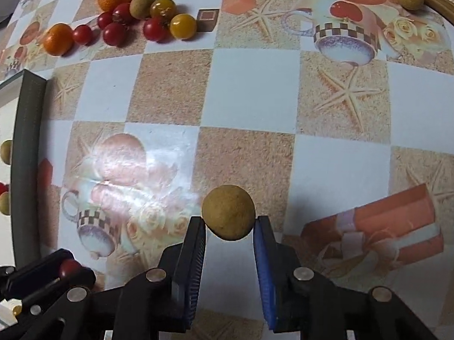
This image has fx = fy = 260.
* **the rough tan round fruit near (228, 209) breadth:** 2.5 cm.
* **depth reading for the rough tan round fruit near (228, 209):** 11.1 cm.
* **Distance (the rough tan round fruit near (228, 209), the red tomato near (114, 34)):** 19.1 cm.
